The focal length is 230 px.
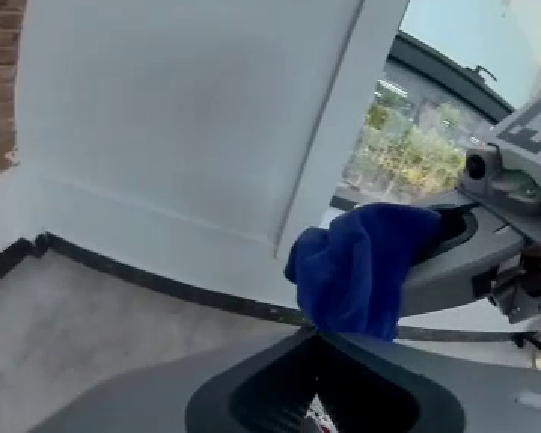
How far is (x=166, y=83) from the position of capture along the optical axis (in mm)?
512

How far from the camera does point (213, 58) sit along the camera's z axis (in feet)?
1.559

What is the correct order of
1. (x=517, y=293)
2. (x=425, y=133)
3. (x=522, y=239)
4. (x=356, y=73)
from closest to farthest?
(x=522, y=239) → (x=517, y=293) → (x=356, y=73) → (x=425, y=133)

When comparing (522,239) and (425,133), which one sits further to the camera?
(425,133)

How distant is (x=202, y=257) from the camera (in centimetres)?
71.8

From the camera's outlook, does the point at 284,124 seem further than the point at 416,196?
No

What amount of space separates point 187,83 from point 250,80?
15.7 cm

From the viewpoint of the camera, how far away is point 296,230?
2.076 feet

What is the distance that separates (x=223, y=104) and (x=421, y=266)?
0.547m

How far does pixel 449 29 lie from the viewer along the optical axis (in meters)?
0.542

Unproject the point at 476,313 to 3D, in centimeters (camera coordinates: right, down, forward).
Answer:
(93.4, 45.6, 73.8)

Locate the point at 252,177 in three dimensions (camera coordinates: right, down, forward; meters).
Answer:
(-0.048, -0.102, 0.594)

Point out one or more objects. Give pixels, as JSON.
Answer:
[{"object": "window", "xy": [496, 33]}]

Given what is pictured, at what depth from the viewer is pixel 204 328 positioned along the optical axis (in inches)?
28.84

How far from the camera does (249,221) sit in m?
0.651

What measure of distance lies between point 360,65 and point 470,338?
1.358 metres

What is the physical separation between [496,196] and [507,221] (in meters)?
0.021

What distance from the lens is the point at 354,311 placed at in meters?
0.094
